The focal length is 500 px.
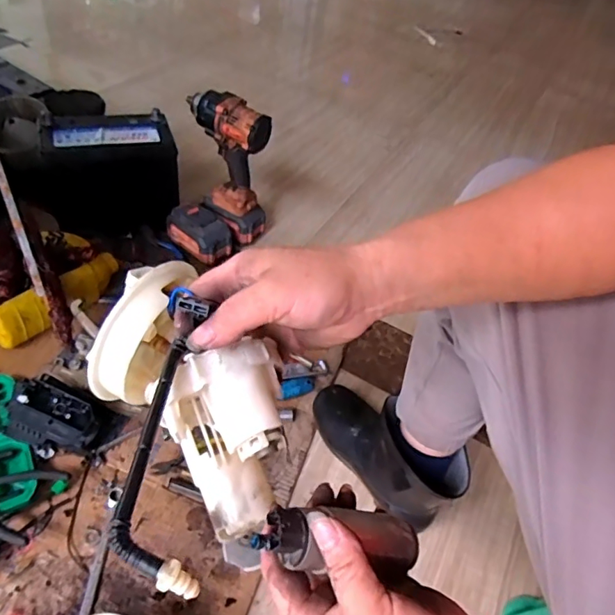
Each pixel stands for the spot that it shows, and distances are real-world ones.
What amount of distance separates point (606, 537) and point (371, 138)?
139.5 cm

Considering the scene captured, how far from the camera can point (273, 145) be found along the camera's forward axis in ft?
4.733

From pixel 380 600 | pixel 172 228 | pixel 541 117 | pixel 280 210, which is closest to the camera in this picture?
pixel 380 600

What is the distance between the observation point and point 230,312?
0.958 feet

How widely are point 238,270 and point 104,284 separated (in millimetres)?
638

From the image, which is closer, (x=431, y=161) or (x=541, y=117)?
(x=431, y=161)

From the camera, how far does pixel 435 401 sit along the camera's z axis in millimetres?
558

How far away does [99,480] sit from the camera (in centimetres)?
68.6

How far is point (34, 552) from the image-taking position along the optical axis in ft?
2.018

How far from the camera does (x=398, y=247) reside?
0.315 m

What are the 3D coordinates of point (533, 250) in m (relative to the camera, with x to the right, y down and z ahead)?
(0.147, -0.037, 0.324)

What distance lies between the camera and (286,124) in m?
1.525

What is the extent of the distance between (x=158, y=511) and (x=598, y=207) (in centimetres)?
61.2

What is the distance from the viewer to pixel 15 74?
1226 mm

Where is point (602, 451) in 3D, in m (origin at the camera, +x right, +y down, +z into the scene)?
(0.201, 0.099, 0.342)

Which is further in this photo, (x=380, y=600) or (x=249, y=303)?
(x=249, y=303)

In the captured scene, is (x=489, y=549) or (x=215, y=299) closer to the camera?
(x=215, y=299)

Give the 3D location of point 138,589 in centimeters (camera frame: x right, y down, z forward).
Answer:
(-20.5, 34.2, 60.7)

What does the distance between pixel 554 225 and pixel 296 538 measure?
0.249 metres

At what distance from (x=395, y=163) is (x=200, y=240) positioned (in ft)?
2.367

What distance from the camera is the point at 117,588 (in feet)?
1.980

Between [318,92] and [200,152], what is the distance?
1.539ft

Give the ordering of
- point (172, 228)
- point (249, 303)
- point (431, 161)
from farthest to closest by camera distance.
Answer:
1. point (431, 161)
2. point (172, 228)
3. point (249, 303)
